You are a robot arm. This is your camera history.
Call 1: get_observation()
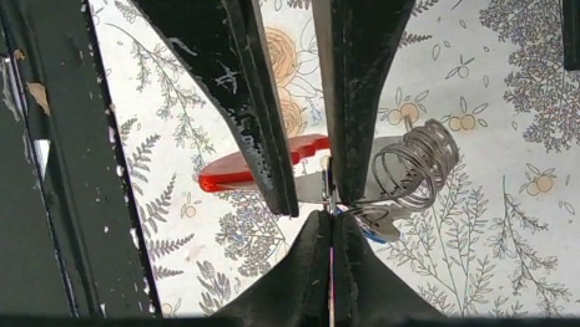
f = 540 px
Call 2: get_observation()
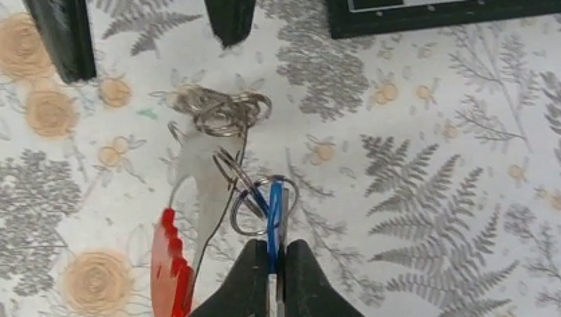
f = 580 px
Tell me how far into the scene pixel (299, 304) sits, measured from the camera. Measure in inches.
3.9
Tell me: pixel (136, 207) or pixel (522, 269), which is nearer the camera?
pixel (136, 207)
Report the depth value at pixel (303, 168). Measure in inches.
14.8
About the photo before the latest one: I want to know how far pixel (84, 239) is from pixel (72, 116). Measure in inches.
3.4
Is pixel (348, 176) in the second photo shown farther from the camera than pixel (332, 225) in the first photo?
yes
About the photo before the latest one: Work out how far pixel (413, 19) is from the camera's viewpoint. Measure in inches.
13.0
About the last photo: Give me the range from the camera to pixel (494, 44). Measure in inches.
15.9
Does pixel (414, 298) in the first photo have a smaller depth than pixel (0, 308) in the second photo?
yes
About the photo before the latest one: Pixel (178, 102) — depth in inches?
14.5
